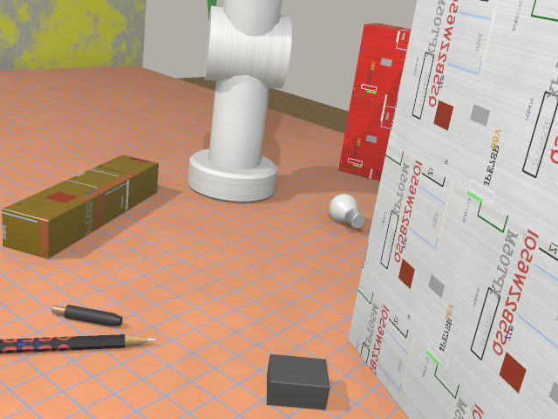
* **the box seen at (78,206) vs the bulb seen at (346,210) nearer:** The box
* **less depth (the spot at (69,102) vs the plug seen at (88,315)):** The plug seen at (88,315)
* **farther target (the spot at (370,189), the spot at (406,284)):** The spot at (370,189)
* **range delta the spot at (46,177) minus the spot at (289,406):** 0.31 m
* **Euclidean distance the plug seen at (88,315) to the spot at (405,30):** 0.57 m
